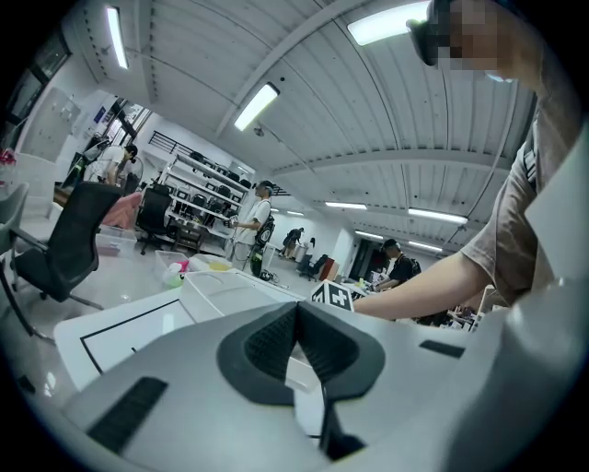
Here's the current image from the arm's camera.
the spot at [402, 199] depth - 272.2cm
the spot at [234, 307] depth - 28.9cm
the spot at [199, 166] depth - 241.1cm
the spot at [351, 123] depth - 158.7cm
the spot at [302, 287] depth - 340.6cm
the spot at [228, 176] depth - 295.1cm
